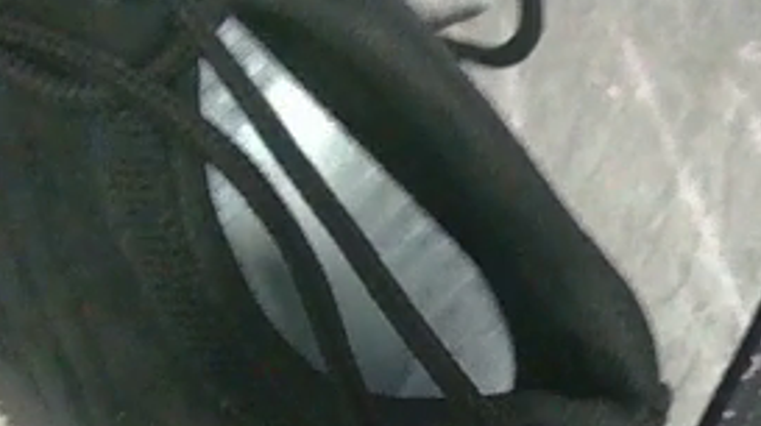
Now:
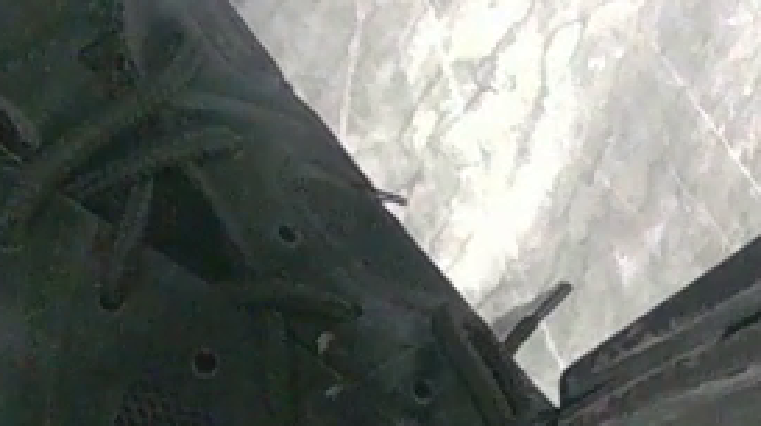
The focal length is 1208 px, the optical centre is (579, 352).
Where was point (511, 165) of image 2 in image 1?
out of view
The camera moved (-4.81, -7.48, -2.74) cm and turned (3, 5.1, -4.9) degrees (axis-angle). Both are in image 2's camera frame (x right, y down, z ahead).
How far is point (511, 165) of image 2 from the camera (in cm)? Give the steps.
Same point in image 1: out of view, so can't triangulate
Estimated depth ≈ 31.0 cm
